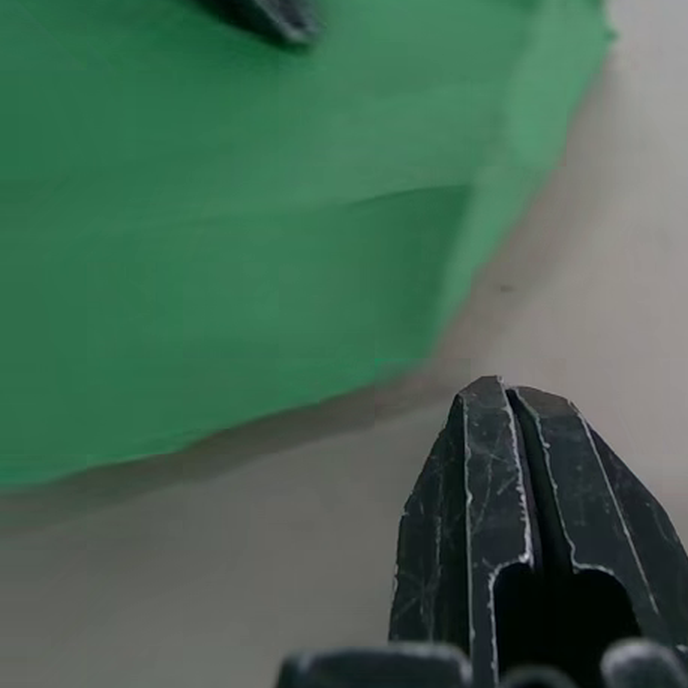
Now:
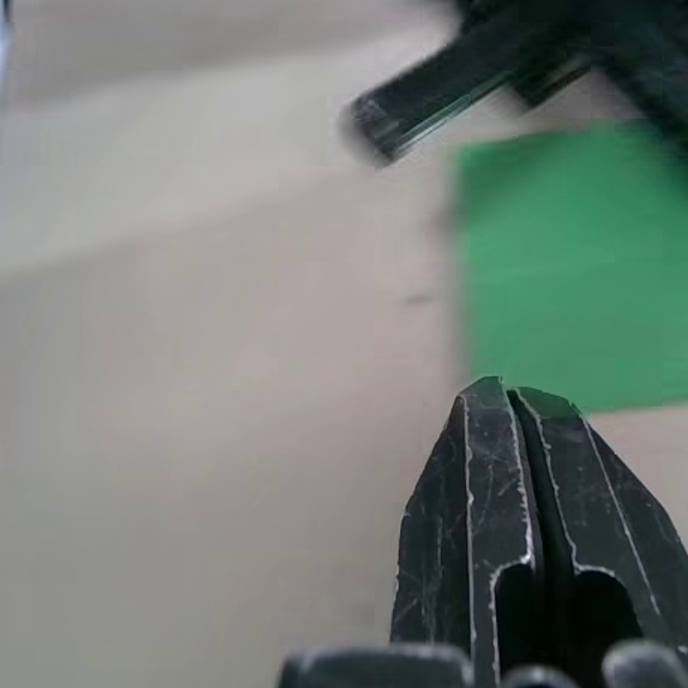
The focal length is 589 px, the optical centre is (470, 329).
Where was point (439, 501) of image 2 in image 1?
on the gripper
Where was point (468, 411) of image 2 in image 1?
on the gripper
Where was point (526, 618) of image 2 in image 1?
on the gripper
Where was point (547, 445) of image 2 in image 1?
on the gripper
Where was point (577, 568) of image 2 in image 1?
on the gripper
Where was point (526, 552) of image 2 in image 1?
on the gripper
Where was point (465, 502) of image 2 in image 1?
on the gripper
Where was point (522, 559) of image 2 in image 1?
on the gripper
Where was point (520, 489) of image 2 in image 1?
on the gripper
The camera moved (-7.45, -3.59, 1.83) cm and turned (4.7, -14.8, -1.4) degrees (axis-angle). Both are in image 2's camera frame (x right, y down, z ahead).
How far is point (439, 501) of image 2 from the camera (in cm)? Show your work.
Match in image 1: it moves with the camera, so can't triangulate
Depth by eye ≈ 6.8 cm
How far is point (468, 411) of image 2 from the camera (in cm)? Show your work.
Match in image 1: it moves with the camera, so can't triangulate
Depth by eye ≈ 7.9 cm
